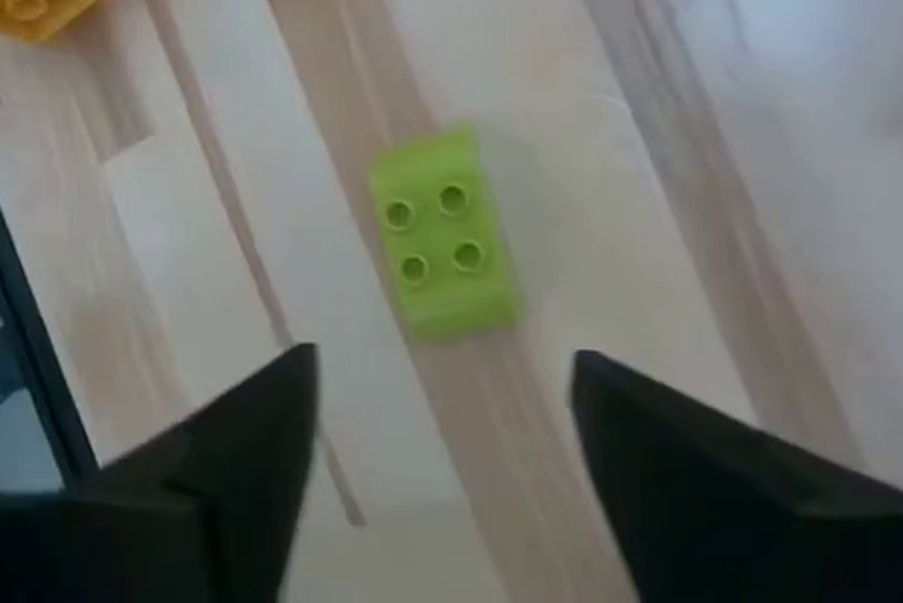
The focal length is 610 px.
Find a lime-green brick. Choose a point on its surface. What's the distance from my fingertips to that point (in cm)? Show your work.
Where the fingertips would meet: at (447, 371), depth ≈ 10.9 cm
Lime-green brick: at (436, 215), depth ≈ 17.1 cm
Ahead = object depth - fingertip depth = 17.1 - 10.9 = 6.2 cm
Right of the fingertips ≈ 0.3 cm
Down from the fingertips ≈ -3.3 cm
Straight-line distance = sqrt(ahead^2 + right^2 + down^2) = sqrt(6.2^2 + 0.3^2 + (-3.3)^2) = 7.0 cm
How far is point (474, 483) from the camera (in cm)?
19.7
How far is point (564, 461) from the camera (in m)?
0.188
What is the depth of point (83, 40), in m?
0.227
